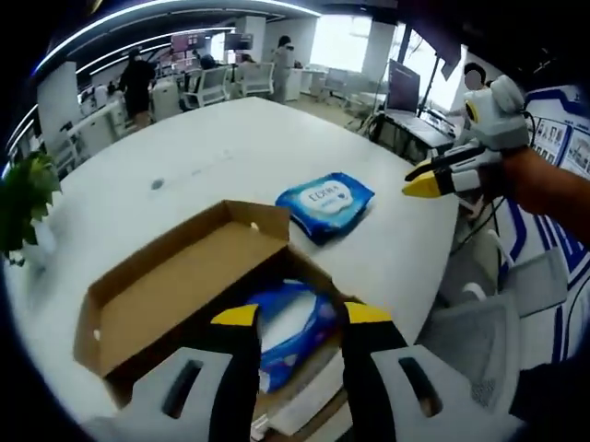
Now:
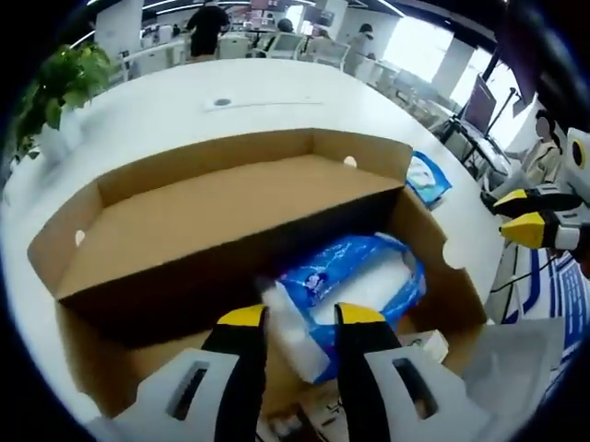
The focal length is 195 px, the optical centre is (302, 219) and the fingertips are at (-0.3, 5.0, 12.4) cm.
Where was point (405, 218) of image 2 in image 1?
[300, 265]
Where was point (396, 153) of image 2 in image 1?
[277, 216]
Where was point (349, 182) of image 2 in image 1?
[254, 249]
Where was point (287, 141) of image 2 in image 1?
[210, 217]
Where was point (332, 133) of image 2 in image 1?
[236, 204]
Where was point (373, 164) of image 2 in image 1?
[268, 227]
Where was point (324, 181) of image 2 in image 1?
[237, 251]
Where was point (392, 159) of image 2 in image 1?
[276, 222]
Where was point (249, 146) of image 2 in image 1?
[184, 233]
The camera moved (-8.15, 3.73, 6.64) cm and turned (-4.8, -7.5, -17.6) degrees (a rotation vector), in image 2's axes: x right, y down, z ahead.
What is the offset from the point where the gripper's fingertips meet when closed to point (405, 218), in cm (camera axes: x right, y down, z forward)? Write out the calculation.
Match in image 1: (300, 265)
Lens distortion: too large to triangulate
Depth ≈ 15.9 cm
Right of the camera ≈ 9.3 cm
Down from the camera ≈ -0.1 cm
Offset = (right, down, depth) − fingertips = (9.3, -0.1, 15.9) − (-0.3, 5.0, 12.4) = (9.6, -5.1, 3.5) cm
Between the fingers? no
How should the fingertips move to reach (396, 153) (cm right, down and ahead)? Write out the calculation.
Match in image 1: (277, 216)
Lens distortion: too large to triangulate
Depth ≈ 16.3 cm
Right of the camera ≈ 9.1 cm
Down from the camera ≈ -6.4 cm
Offset = (right, down, depth) − fingertips = (9.1, -6.4, 16.3) − (-0.3, 5.0, 12.4) = (9.4, -11.4, 3.9) cm
Between the fingers? no
